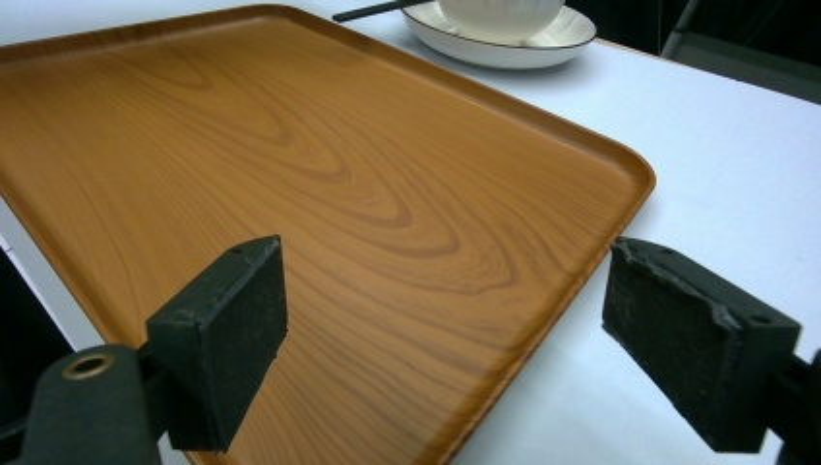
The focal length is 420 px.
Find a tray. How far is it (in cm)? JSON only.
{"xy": [212, 130], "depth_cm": 24.7}
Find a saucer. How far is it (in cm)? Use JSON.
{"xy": [560, 51], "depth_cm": 32.9}
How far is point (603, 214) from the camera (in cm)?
22.3
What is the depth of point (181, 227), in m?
0.19
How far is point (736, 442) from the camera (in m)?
0.07
